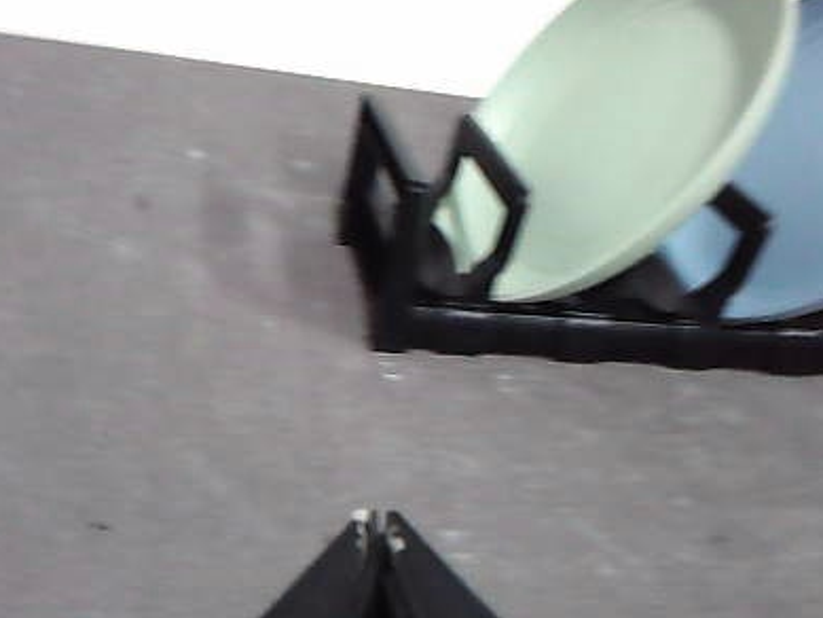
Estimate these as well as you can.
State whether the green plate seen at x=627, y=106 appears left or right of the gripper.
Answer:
Hmm, right.
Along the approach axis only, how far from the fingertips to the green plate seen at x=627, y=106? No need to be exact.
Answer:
I'd say 38 cm.
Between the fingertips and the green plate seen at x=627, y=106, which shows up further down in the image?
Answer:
In the image, the fingertips appear further down.
